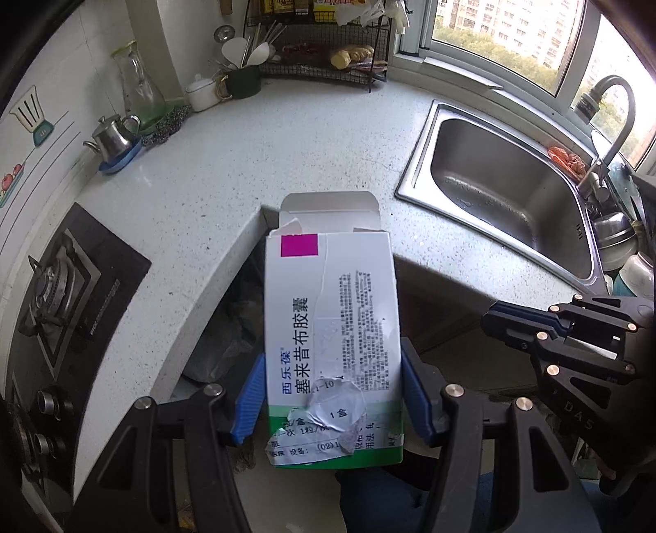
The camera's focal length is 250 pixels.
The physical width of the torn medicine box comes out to 0.055 meters.
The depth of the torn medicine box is 0.102 meters.
